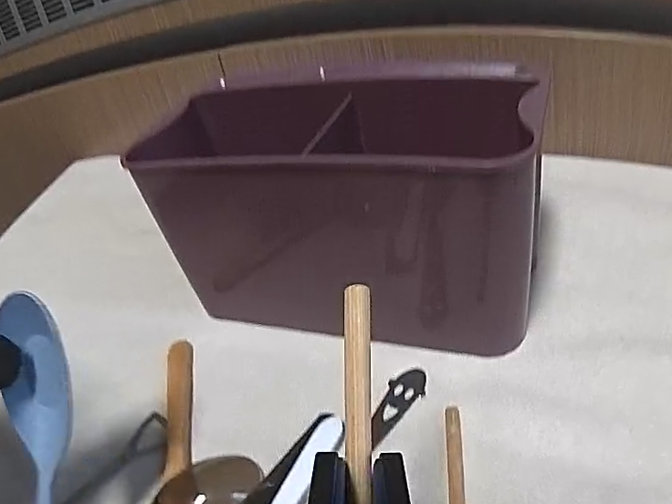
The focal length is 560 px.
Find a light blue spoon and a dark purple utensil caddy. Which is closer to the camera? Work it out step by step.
Light blue spoon: pixel (37, 400), depth ~ 18.7 cm
Dark purple utensil caddy: pixel (286, 190), depth ~ 21.5 cm
Depths: 18.7 < 21.5
Closer to the camera: light blue spoon
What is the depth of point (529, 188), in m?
0.190
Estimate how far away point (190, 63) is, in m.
0.402
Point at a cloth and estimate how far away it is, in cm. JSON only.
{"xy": [615, 441], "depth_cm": 20.6}
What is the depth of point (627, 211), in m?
0.302
